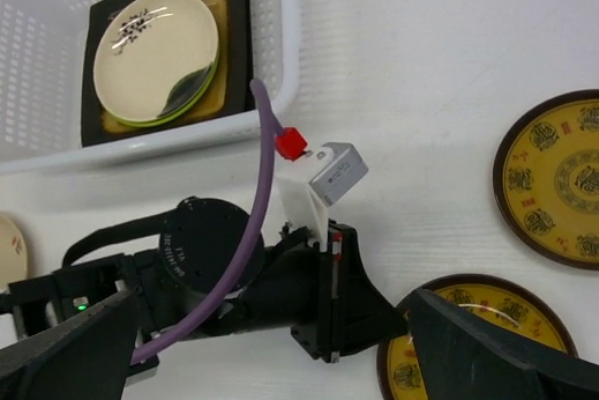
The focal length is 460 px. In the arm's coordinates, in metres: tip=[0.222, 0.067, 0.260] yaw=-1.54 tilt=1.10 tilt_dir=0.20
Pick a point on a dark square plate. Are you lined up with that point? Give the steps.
Dark square plate: pixel (230, 21)
Spot straight below the gripper: (371, 324)
Gap right in the image ≈ -0.118 m
Gap up in the image ≈ 0.307 m
Image right, in the arm's axes = (cos(yaw), sin(yaw)) = (cos(-1.54), sin(-1.54)) = (0.031, -1.000)
Image up, in the arm's axes = (-sin(yaw), cos(yaw)) = (1.000, 0.031)
Move = gap right · image right + gap up · image up = -0.118 · (0.031, -1.000) + 0.307 · (1.000, 0.031) = (0.303, 0.128) m
Target = tip + move = (0.222, 0.067) + (0.303, 0.128) = (0.525, 0.195) m
Distance to move = √(0.303² + 0.128²) = 0.329 m
Lined up (within 0.02 m)? 0.329 ≥ 0.02, so no
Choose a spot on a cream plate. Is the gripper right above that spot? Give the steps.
Cream plate: pixel (152, 53)
Spot straight below the gripper: (371, 324)
Gap right in the image ≈ -0.209 m
Gap up in the image ≈ 0.290 m
Image right, in the arm's axes = (cos(yaw), sin(yaw)) = (cos(-1.54), sin(-1.54)) = (0.031, -1.000)
Image up, in the arm's axes = (-sin(yaw), cos(yaw)) = (1.000, 0.031)
Move = gap right · image right + gap up · image up = -0.209 · (0.031, -1.000) + 0.290 · (1.000, 0.031) = (0.284, 0.218) m
Target = tip + move = (0.222, 0.067) + (0.284, 0.218) = (0.506, 0.285) m
Distance to move = √(0.284² + 0.218²) = 0.358 m
Lined up (within 0.02 m)? 0.358 ≥ 0.02, so no
